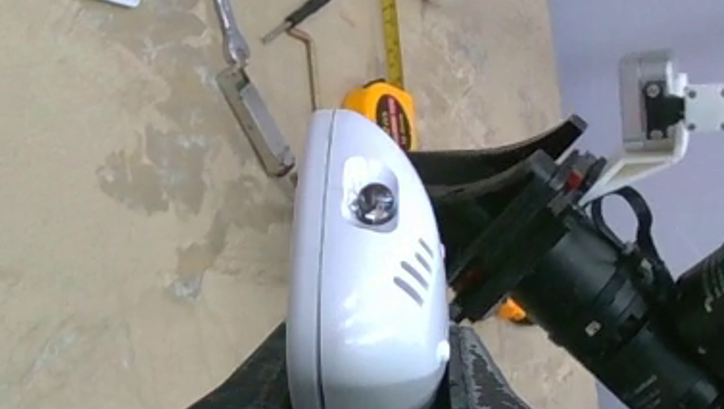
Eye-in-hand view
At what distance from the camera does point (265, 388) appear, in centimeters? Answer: ~11.2 cm
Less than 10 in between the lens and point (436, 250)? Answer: yes
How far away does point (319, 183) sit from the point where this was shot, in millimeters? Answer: ~114 mm
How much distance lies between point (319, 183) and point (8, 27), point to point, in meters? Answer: ~0.242 m
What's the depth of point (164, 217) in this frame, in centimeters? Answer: ~36.3 cm
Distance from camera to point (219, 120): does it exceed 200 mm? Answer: yes
